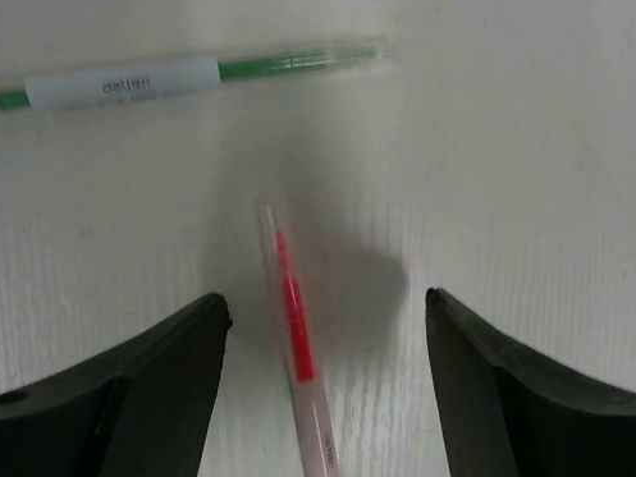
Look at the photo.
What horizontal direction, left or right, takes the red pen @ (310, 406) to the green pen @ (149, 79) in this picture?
left

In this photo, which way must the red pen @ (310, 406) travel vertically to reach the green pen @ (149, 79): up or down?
up

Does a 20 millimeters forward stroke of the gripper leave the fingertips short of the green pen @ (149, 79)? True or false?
True.

